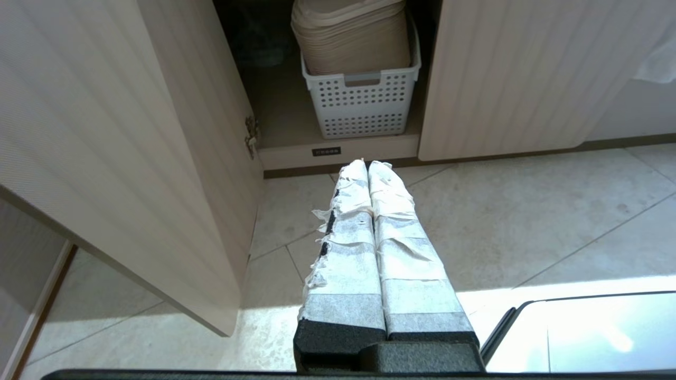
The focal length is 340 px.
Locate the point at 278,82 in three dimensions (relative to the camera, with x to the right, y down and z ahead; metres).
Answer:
(-0.188, -0.354, 1.083)

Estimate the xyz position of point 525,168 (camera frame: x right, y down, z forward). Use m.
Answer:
(0.499, -0.068, 0.906)

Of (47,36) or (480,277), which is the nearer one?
(47,36)

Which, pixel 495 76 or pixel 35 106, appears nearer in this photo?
pixel 35 106

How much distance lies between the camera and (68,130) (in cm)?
33.8

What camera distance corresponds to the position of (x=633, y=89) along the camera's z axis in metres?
0.74

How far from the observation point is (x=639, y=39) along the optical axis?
62.6cm

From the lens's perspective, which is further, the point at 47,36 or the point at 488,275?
the point at 488,275

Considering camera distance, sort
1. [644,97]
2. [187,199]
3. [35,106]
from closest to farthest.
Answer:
1. [35,106]
2. [187,199]
3. [644,97]

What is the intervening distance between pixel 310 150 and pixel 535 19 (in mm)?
528

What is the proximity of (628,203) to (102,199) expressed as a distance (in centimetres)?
106.1

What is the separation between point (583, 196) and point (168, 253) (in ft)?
3.04

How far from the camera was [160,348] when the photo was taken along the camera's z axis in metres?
0.72

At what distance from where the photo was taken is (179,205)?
20.52 inches

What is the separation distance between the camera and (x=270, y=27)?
1.12 meters

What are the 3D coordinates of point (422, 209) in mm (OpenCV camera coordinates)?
(215, 40, 866)

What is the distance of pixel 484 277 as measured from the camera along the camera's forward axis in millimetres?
746

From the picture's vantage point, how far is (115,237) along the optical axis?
0.39 meters

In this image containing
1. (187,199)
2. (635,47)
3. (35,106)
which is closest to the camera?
(35,106)

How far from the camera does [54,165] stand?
0.32 m

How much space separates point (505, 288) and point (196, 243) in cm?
62.6

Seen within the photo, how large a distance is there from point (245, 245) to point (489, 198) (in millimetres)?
606

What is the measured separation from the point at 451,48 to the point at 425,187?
0.37 metres
